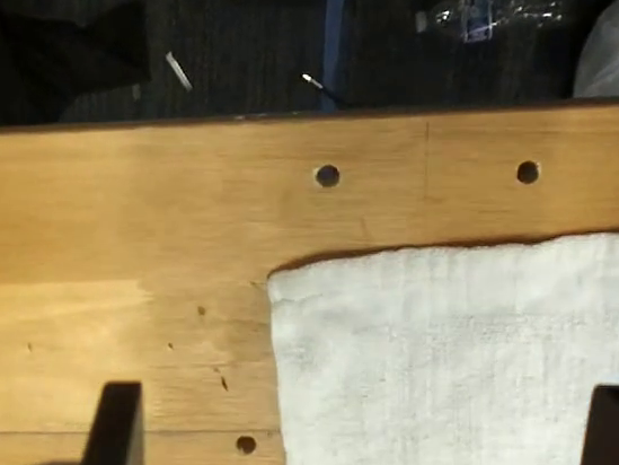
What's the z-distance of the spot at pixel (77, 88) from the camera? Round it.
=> approx. 126 cm
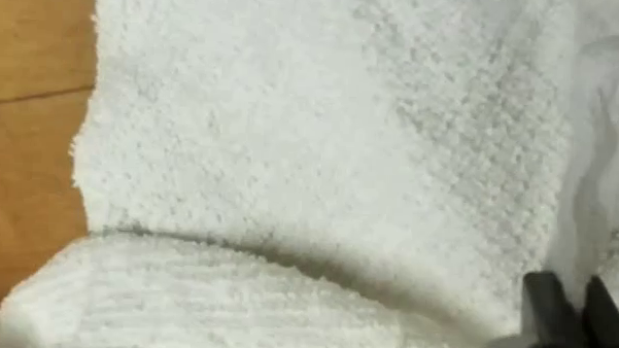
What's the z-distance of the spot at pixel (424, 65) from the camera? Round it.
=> approx. 19 cm
